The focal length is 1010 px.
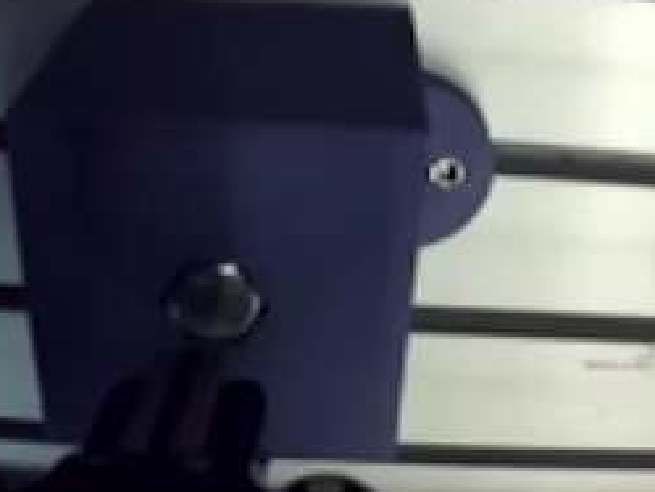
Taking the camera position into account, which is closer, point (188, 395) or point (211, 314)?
point (188, 395)

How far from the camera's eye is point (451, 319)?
0.915 ft

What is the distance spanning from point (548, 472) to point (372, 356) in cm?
13.7

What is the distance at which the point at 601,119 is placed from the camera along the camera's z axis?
24.0 cm

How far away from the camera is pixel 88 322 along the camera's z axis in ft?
0.624

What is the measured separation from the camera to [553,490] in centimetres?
30.7

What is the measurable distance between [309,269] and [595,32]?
0.321ft

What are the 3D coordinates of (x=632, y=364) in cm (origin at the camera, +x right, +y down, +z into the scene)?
(8.7, 3.4, 27.9)

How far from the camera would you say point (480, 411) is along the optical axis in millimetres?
289

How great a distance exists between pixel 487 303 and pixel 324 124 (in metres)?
0.113

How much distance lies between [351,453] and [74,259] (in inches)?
2.66

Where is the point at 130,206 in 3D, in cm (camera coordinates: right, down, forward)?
(-3.5, -0.7, 17.8)

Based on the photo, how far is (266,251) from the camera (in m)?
0.182

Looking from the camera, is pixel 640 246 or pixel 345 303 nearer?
pixel 345 303

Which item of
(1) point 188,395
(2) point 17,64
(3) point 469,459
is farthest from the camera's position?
(3) point 469,459

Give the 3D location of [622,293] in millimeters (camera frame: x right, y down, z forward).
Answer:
(80, 13, 267)

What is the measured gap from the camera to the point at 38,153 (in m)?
0.173

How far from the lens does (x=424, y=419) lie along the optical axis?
292 millimetres

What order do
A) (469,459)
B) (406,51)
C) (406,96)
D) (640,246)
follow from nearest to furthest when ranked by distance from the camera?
(406,96) → (406,51) → (640,246) → (469,459)

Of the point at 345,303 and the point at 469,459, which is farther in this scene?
the point at 469,459

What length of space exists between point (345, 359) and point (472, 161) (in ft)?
0.229

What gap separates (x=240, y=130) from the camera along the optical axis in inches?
6.72

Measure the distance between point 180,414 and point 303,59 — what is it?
0.078 meters
